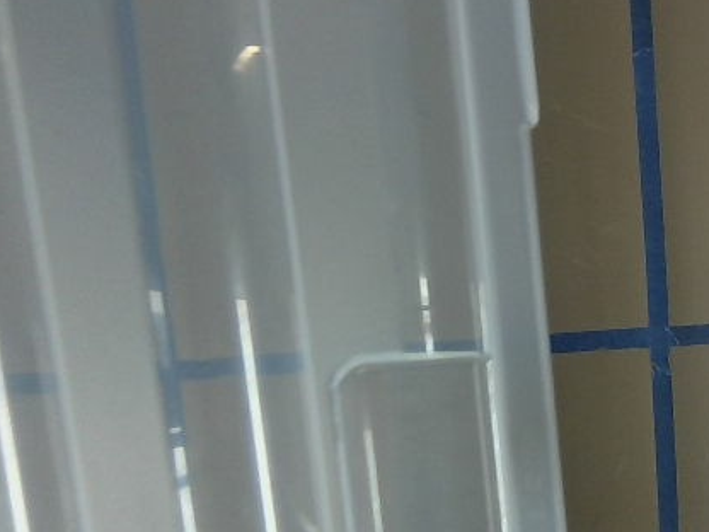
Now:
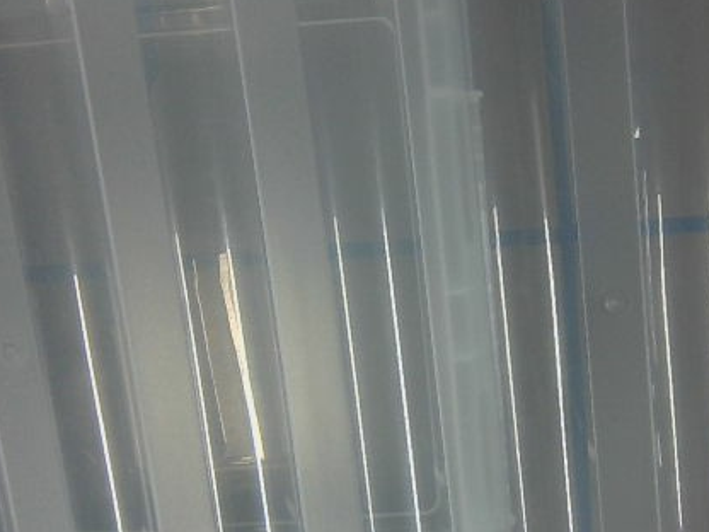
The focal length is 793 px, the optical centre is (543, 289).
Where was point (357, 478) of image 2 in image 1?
out of view
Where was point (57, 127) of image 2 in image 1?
out of view
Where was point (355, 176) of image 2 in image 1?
out of view
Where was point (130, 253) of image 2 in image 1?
out of view
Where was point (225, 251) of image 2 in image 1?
out of view
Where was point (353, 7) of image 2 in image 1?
out of view
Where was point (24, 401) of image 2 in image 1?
out of view
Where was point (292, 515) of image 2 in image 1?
out of view
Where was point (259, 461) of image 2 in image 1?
out of view
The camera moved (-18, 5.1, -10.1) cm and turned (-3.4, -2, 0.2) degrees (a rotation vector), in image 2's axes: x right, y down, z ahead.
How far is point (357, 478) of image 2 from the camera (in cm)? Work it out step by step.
Match in image 1: out of view, so can't triangulate
Depth by eye ~ 50.8 cm
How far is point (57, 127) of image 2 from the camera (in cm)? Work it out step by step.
Match in image 1: out of view, so can't triangulate
Depth by eye ~ 47.0 cm
